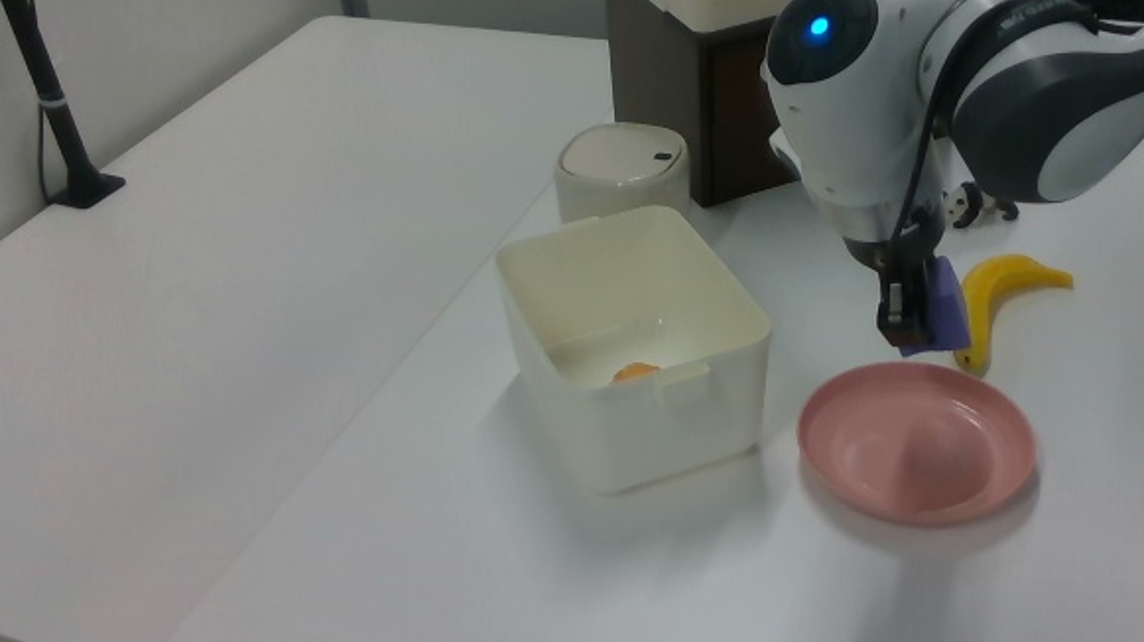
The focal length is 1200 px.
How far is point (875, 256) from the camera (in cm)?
84.9
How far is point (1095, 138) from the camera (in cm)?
65.5
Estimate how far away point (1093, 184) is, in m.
0.685
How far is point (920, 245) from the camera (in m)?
0.841
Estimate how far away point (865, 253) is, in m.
0.849
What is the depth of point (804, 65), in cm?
68.8
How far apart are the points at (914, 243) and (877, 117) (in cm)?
15.4
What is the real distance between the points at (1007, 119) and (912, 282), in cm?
23.9
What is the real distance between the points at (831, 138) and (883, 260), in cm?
15.9
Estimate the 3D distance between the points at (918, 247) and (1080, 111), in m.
0.208
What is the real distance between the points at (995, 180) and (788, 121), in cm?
12.6
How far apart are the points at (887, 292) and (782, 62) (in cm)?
24.5
